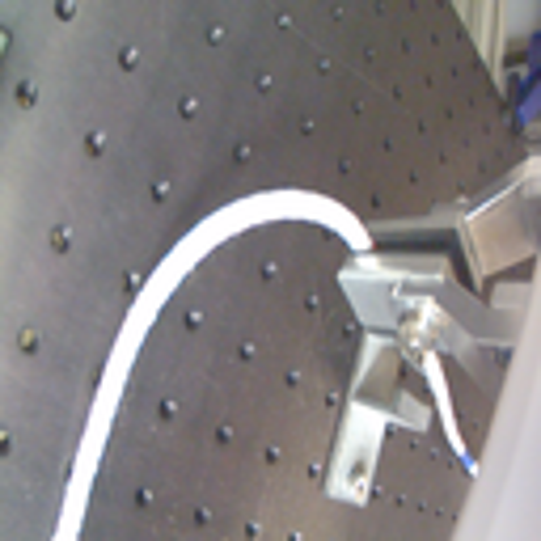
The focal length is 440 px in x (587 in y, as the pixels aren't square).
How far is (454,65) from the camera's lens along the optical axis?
0.257 m

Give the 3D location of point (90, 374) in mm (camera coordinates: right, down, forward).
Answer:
(-54, 24, 127)

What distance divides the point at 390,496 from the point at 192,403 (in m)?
0.128

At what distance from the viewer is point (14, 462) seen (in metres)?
0.112

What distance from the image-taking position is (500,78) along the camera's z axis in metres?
0.348

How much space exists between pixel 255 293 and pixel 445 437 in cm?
15.8

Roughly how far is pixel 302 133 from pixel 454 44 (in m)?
0.151

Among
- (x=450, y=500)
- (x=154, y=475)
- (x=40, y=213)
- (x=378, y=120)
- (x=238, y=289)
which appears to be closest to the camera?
(x=40, y=213)

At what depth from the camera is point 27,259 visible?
0.379ft

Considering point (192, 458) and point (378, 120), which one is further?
point (378, 120)

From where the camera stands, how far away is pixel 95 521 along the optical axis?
127 mm

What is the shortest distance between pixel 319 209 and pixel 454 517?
0.222 metres

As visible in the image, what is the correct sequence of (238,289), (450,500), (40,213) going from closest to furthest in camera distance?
(40,213) → (238,289) → (450,500)

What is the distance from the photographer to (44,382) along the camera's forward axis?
0.118m

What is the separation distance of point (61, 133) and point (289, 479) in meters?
0.131

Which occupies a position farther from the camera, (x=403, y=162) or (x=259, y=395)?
(x=403, y=162)

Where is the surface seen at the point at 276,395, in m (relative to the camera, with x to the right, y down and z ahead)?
(0.004, 0.037, 0.171)

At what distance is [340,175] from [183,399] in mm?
99

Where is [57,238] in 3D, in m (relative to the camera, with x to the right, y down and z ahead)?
(-0.062, -0.007, 0.121)

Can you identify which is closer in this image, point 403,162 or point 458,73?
point 403,162

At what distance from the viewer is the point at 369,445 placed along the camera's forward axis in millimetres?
202

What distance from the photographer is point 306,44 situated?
180mm

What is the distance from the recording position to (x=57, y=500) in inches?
4.70
